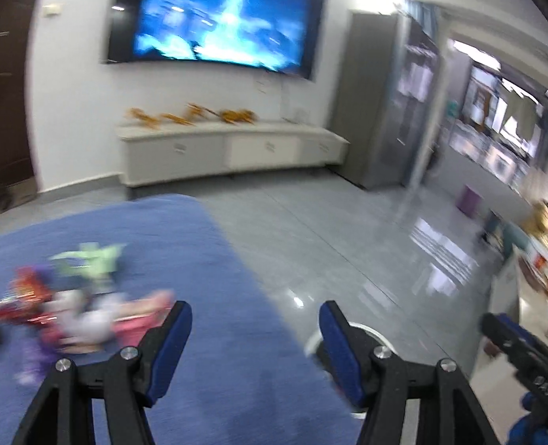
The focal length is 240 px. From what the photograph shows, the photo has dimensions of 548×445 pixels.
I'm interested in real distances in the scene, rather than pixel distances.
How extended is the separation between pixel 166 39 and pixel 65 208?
1159 millimetres

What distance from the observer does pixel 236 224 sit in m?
1.265

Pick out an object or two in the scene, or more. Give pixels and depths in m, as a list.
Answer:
- blue cloth [196,274]: 0.314 m

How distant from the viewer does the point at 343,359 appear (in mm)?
78

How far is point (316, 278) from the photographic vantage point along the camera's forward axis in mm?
1040

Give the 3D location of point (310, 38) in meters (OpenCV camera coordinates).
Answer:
(0.317, -1.457, 1.499)

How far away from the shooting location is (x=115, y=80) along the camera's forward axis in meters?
1.004

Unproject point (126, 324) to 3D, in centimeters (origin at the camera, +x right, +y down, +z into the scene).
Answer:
(-15.1, 10.3, 20.1)

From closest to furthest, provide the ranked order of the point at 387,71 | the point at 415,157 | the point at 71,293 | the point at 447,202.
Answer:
the point at 71,293
the point at 387,71
the point at 415,157
the point at 447,202

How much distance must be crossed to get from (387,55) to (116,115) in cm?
206.8

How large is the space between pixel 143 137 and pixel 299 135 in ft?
3.641

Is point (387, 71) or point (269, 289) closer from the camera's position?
point (269, 289)

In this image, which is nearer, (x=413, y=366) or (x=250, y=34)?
(x=413, y=366)

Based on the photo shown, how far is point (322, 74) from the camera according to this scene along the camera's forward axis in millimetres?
1868

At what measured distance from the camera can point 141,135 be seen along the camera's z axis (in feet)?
3.506

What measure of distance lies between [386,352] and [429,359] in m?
1.049

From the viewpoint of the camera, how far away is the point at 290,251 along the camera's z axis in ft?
3.813

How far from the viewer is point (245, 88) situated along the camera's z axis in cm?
155.6
